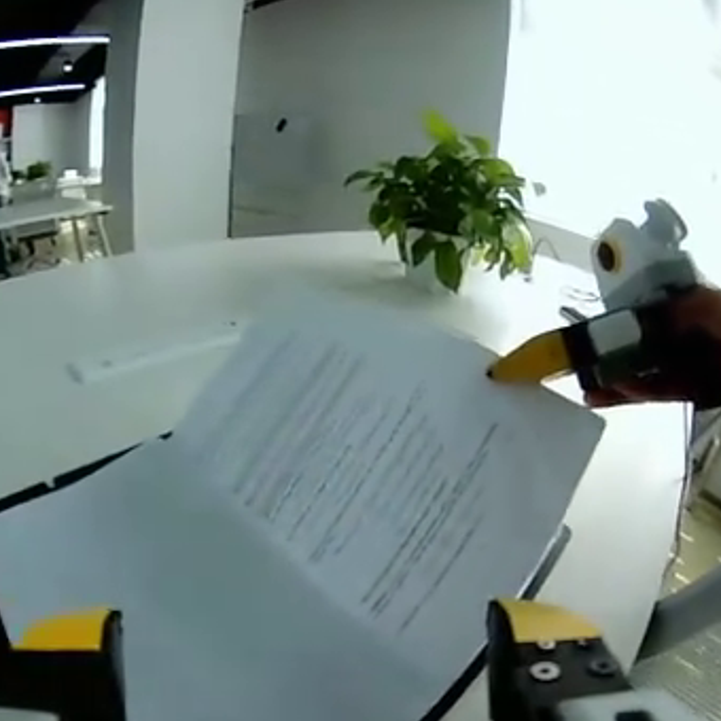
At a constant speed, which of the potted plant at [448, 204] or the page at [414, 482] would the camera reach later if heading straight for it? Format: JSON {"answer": "the potted plant"}
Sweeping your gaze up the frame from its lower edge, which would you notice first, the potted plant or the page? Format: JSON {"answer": "the page"}
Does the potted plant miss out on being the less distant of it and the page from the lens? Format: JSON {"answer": "yes"}
